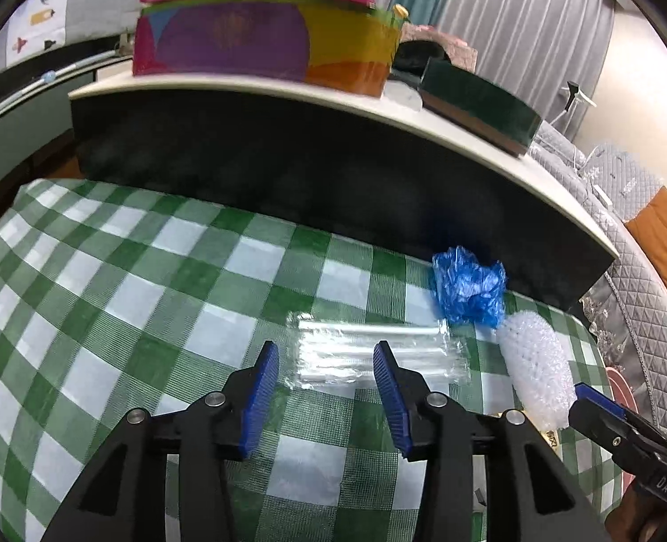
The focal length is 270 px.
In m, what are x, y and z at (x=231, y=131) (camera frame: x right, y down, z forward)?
(-0.069, -0.096, 0.160)

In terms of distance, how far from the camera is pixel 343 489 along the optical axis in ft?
0.312

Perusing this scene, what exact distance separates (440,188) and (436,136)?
36 mm

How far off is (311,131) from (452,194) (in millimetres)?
102

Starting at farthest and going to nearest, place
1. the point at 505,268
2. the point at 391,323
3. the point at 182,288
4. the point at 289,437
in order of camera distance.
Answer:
the point at 505,268, the point at 391,323, the point at 182,288, the point at 289,437

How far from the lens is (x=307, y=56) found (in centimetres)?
14.9

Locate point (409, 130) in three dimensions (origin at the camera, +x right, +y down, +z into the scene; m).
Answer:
(0.047, -0.087, 0.149)

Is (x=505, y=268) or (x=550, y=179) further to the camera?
(x=550, y=179)

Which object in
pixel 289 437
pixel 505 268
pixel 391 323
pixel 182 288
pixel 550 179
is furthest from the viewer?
pixel 550 179

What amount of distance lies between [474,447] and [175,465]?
0.389 feet

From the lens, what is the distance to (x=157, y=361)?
4.42 inches

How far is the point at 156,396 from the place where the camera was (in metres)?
0.100

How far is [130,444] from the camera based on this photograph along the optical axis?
0.157 ft

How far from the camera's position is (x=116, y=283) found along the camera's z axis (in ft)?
0.431

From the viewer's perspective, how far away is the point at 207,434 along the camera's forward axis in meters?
0.059

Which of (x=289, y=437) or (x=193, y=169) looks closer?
(x=289, y=437)

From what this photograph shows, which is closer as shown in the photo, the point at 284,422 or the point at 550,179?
the point at 284,422

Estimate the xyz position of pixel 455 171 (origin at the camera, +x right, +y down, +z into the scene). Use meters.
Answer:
(0.081, -0.066, 0.161)

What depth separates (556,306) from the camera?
22.9 cm

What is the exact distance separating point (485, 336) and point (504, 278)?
0.153 feet

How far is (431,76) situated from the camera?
0.210m

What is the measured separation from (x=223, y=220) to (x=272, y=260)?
0.053 m

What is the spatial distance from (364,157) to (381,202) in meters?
0.035
